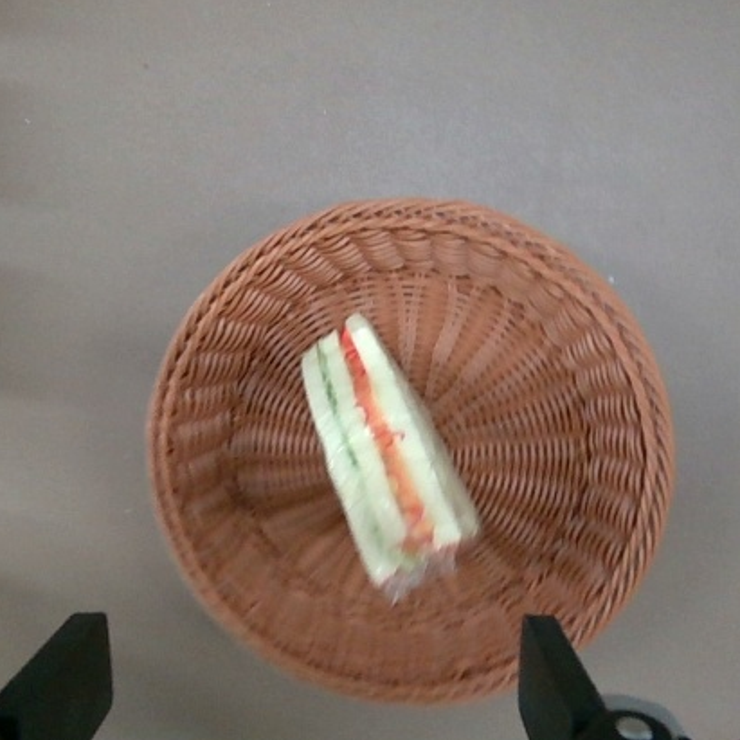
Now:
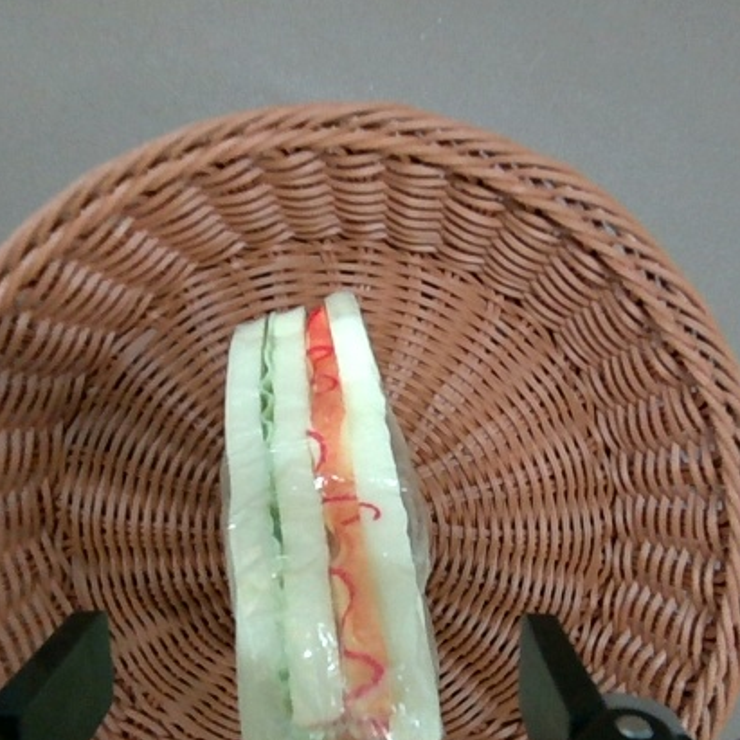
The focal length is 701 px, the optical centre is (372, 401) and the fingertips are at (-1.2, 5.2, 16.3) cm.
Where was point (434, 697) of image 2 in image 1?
[452, 519]
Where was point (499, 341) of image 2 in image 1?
[461, 306]
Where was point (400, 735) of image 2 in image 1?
[439, 541]
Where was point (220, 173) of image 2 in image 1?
[261, 277]
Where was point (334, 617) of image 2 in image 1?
[392, 494]
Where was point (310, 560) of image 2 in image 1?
[372, 470]
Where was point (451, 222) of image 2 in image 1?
[402, 249]
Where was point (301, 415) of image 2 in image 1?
[350, 395]
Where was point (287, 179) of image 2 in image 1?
[298, 264]
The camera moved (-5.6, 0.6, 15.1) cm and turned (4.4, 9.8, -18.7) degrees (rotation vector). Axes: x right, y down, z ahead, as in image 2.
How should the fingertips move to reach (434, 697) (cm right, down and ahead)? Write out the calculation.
In image 1: (452, 519)
Lens distortion: small
Without the rotation = (452, 519) rotated by (-4.4, -9.8, 18.7) degrees = (282, 575)
Disparity in x = 282 - 434 = -152 px
Pixels from centre = 282 - 372 = -90 px
Depth = (focal length × move right - pixels from centre × move ahead) / disparity = (701 × (-5.6) - (-90) × 15.1) / (-152) = (-3925.6 - (-1359)) / (-152) = -2566.6 / (-152) = 16.9 cm
Right of the camera = (x - centre x) × depth / focal length = (434 - 372) × 16.9 / 701 = 1.5 cm
Down from the camera = (y - centre y) × depth / focal length = (697 - 401) × 16.9 / 701 = 7.1 cm
From the fingertips = (right, down, depth) - fingertips = (1.5, 7.1, 16.9) - (-1.2, 5.2, 16.3) = (2.7, 1.9, 0.6) cm
Between the fingers? no
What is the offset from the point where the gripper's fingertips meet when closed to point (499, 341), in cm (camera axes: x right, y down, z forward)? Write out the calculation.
In image 1: (461, 306)
Lens distortion: small
Without the rotation = (461, 306) rotated by (-4.4, -9.8, 18.7) degrees = (359, 374)
Disparity in x = 359 - 499 = -140 px
Pixels from centre = 359 - 372 = -13 px
Depth = (focal length × move right - pixels from centre × move ahead) / disparity = (701 × (-5.6) - (-13) × 15.1) / (-140) = (-3925.6 - (-196.3)) / (-140) = -3729.3 / (-140) = 26.6 cm
Right of the camera = (x - centre x) × depth / focal length = (499 - 372) × 26.6 / 701 = 4.8 cm
Down from the camera = (y - centre y) × depth / focal length = (341 - 401) × 26.6 / 701 = -2.3 cm
From the fingertips = (right, down, depth) - fingertips = (4.8, -2.3, 26.6) - (-1.2, 5.2, 16.3) = (6.0, -7.5, 10.3) cm
Between the fingers? no
